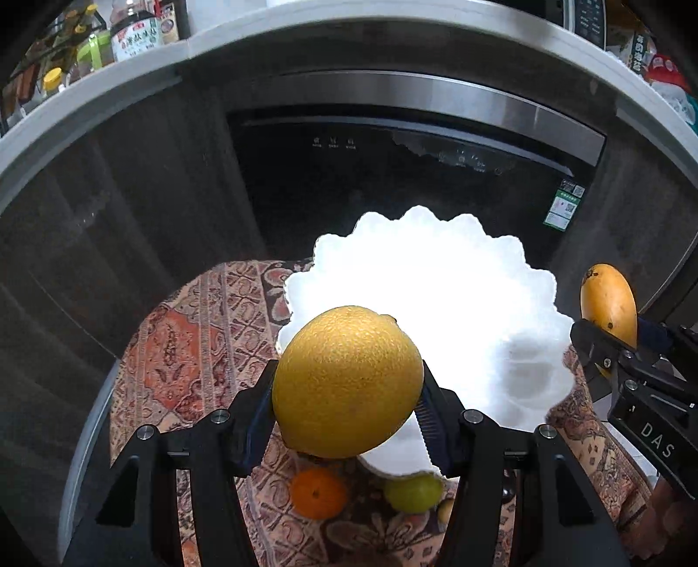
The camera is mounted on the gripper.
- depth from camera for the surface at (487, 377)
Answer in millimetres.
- 229 mm
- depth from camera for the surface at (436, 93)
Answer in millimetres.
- 250 mm
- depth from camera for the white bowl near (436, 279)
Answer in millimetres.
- 305 mm
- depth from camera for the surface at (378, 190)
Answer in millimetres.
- 405 mm
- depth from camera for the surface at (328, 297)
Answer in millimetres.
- 271 mm
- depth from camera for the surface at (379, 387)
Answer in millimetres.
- 78 mm
